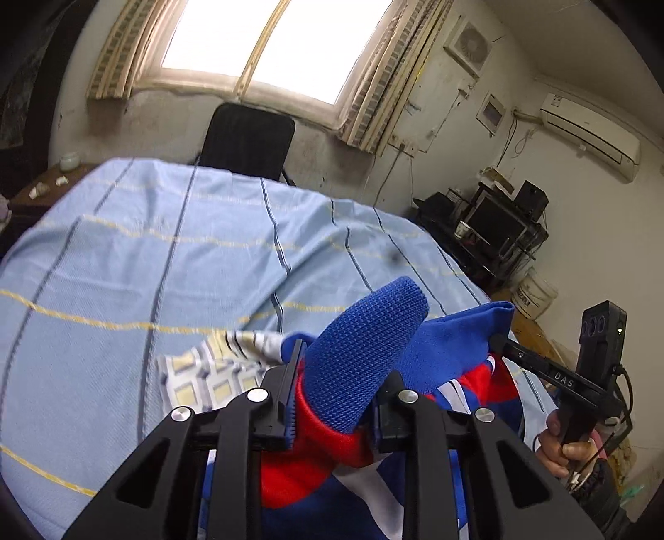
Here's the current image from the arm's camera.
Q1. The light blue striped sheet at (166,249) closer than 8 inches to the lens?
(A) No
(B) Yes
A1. (A) No

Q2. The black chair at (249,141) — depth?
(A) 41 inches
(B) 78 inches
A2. (A) 41 inches

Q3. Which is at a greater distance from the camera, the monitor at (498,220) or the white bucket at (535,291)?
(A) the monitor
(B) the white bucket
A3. (A) the monitor

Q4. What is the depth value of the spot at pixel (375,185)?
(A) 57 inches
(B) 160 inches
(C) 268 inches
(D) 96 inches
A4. (A) 57 inches

